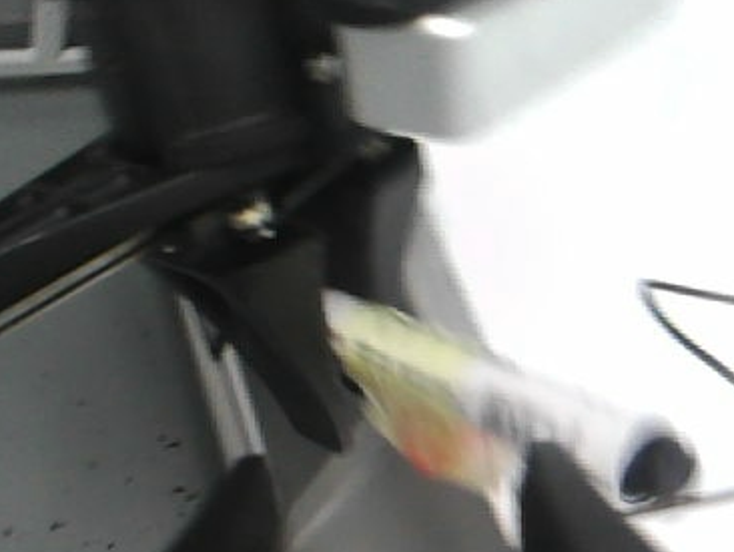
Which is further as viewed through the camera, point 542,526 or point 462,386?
point 462,386

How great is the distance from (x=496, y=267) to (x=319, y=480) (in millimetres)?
302

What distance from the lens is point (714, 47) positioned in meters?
0.35

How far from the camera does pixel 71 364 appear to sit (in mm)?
1262

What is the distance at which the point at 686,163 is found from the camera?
34.0cm

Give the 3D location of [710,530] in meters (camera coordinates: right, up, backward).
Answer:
(0.108, -0.080, -0.309)

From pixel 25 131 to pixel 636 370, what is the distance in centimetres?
124.1

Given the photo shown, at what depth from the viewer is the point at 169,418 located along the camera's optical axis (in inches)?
49.72

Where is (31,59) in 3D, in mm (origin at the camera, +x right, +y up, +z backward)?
(-446, 288, -1326)

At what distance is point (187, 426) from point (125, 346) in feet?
0.44

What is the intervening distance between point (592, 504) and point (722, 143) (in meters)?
0.27

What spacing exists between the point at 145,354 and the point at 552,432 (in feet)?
3.82

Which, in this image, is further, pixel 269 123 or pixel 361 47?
pixel 269 123

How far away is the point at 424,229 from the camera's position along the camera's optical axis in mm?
370

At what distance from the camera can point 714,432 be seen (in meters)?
0.32

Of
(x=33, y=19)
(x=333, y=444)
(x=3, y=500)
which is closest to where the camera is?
(x=333, y=444)

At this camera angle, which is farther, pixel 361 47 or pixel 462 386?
pixel 462 386

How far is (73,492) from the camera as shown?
3.903ft

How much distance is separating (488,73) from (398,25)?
14 millimetres

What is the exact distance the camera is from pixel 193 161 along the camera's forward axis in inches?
7.65

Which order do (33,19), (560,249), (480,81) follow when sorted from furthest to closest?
(33,19) → (560,249) → (480,81)

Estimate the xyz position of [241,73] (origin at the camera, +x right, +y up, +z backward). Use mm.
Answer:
(-24, 39, -189)

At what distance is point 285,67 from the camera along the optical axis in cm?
19.2
